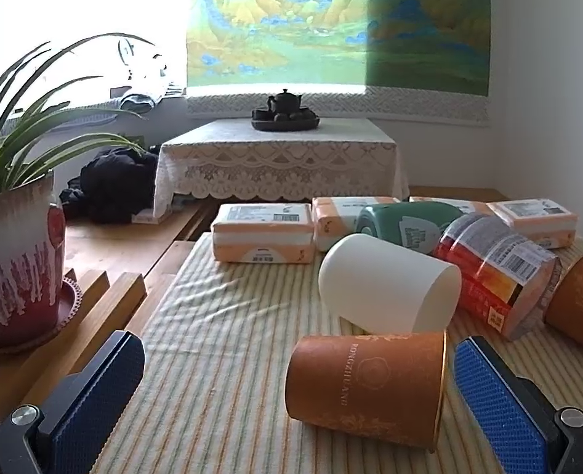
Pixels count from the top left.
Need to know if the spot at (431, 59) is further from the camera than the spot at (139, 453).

Yep

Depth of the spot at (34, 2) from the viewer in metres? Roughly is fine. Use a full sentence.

In camera coordinates, the spot at (34, 2) has a depth of 1.7 m.

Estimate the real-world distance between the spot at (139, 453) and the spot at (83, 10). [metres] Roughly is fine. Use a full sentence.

The distance separating the spot at (139, 453) and the spot at (83, 10) is roughly 2.5 m.

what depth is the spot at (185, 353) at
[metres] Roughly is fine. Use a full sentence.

Seen from the camera, the spot at (185, 353) lies at a depth of 0.3 m.

